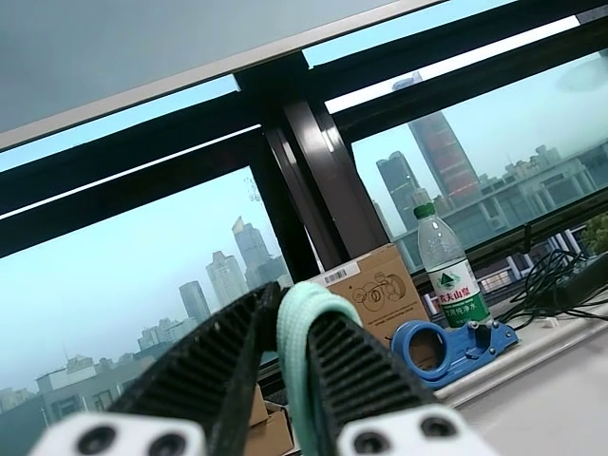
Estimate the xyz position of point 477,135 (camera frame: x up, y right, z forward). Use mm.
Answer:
(143, 291, 714)

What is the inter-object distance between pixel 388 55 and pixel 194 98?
1.002 feet

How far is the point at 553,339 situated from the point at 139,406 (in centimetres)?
40.1

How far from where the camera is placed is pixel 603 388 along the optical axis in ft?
1.246

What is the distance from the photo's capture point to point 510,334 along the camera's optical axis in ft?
1.294

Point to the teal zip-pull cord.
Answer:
(302, 381)

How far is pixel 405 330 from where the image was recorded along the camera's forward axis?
1.365 ft

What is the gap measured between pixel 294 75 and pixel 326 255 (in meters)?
0.277

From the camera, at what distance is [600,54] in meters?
0.748

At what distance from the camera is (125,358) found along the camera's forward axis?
65.9 centimetres

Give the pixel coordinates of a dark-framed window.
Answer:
(313, 181)

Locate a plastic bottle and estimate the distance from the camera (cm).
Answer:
(451,279), 44.5 cm

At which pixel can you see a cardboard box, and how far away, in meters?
(375, 286), 0.443 meters

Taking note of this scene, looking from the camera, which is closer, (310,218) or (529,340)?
(529,340)

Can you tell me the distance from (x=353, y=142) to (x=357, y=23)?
0.195m

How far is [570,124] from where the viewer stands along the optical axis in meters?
0.723

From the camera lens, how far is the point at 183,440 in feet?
0.238

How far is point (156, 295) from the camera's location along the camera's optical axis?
670 millimetres

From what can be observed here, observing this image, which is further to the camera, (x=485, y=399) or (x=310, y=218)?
(x=310, y=218)

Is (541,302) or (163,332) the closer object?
(541,302)

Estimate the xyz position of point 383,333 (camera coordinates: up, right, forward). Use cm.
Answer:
(-11.2, 8.2, 43.2)
